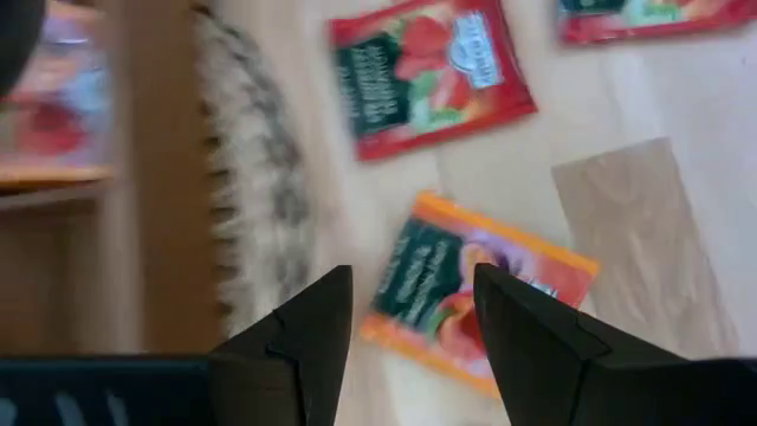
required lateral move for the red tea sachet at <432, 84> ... right
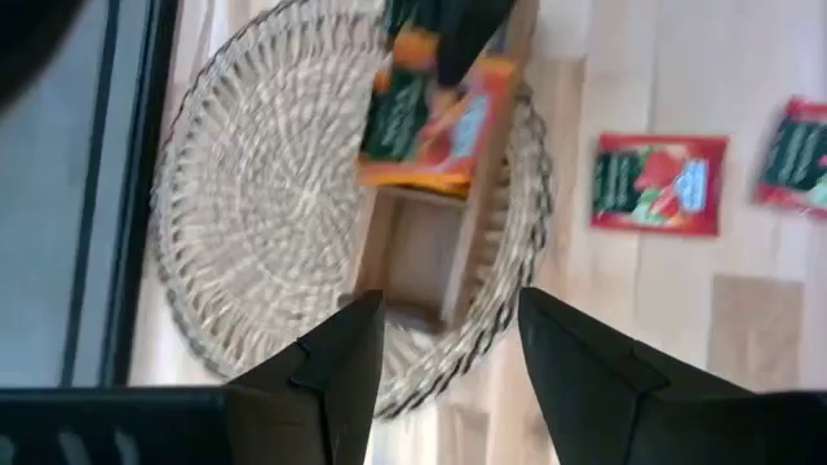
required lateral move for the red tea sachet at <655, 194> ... right
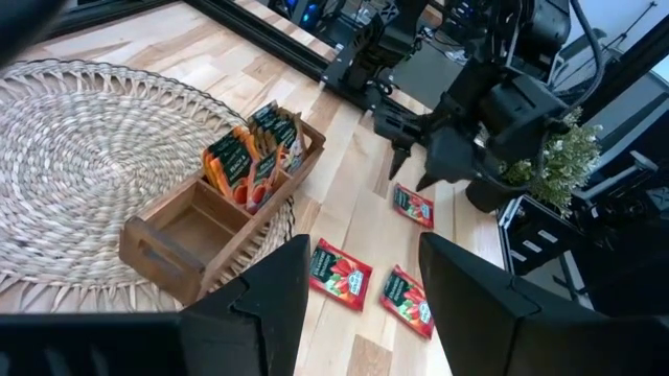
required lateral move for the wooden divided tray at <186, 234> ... left
